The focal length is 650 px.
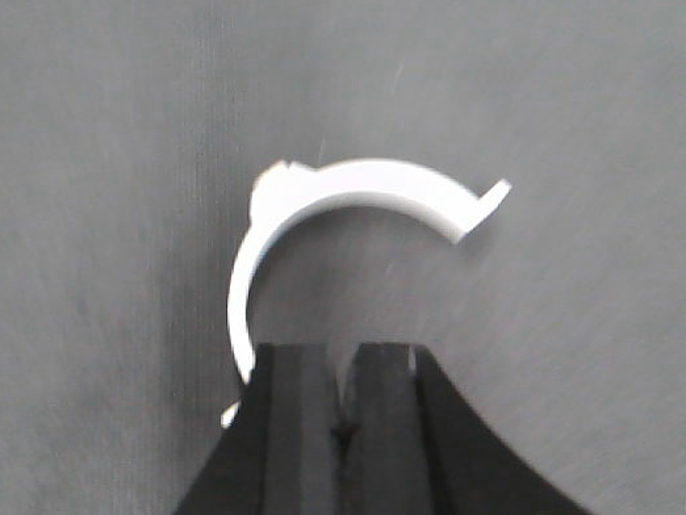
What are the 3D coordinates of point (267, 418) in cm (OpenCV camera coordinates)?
(-1.1, 2.3, 9.3)

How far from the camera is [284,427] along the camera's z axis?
0.299 feet

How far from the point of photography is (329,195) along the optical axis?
0.280 m

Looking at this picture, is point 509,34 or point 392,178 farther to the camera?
point 509,34

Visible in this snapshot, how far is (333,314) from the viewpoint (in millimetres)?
285

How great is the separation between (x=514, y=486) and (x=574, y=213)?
0.801ft

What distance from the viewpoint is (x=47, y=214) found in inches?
10.77

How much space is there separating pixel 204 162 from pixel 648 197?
20.4cm

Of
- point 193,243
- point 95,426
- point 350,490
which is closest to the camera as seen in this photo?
point 350,490

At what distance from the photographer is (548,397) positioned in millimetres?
280

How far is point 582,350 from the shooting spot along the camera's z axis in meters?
0.285

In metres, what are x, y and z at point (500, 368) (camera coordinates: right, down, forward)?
(0.067, 0.047, 0.282)

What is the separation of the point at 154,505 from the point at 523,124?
22.8cm

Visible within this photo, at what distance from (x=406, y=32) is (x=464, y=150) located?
67mm

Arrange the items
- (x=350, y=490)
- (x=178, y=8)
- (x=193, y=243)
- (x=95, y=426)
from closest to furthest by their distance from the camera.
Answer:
(x=350, y=490) < (x=95, y=426) < (x=193, y=243) < (x=178, y=8)

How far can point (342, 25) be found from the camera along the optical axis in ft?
1.020

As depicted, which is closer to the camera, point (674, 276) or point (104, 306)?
point (104, 306)

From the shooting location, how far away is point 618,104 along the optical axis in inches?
12.38

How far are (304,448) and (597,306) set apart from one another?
0.234m

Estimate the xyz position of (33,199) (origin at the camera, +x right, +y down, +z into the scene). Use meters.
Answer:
(-0.131, -0.025, 0.275)

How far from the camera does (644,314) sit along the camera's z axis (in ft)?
0.948

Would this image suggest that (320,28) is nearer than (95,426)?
No

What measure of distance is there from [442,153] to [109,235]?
15.2cm
